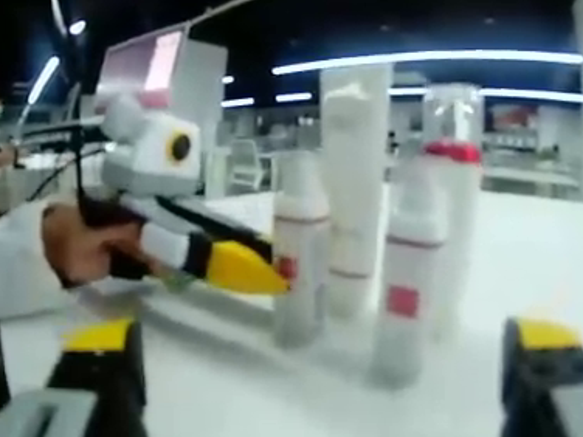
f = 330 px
- Quick one: depth of the spot at pixel (x=272, y=75)?
- 198.1 inches
- The spot at pixel (x=293, y=231) and the spot at pixel (x=214, y=113): which one is nearer to the camera?
- the spot at pixel (x=293, y=231)
- camera distance: the spot at pixel (x=518, y=141) less than the spot at pixel (x=399, y=411)? Write 1 for yes and 0 for no.
- 0
- How far would I have to move to get from the spot at pixel (x=261, y=406) to the spot at pixel (x=399, y=411) in a straight line?
- 2.8 inches
